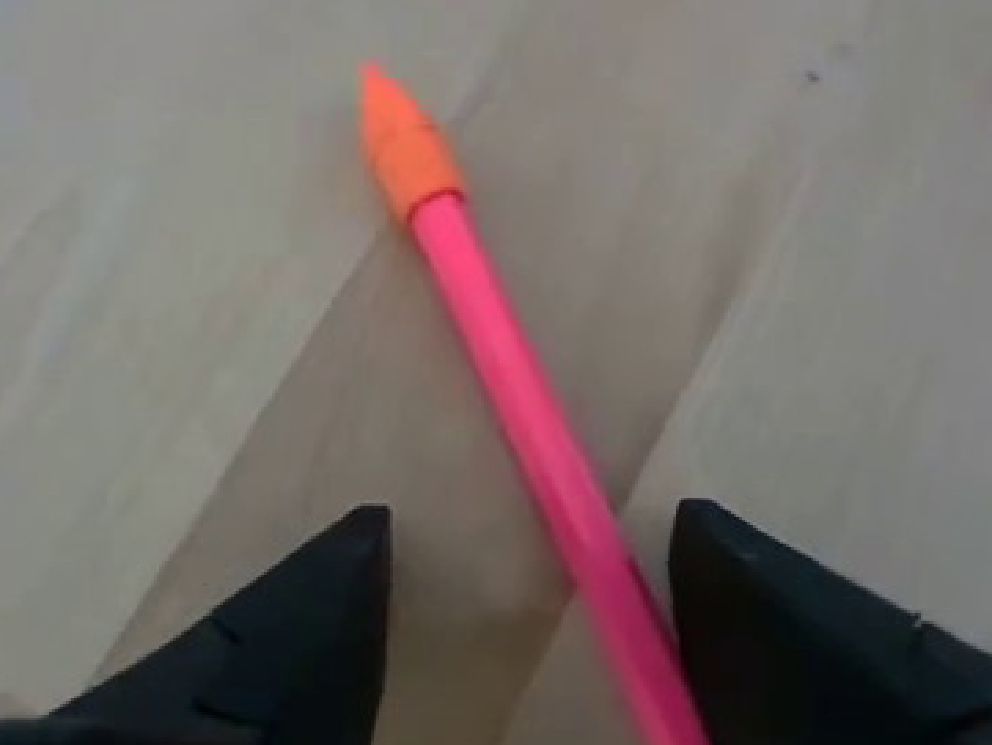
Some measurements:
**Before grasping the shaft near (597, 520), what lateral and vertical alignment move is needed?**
Right by 0.4 cm, then up by 1.6 cm.

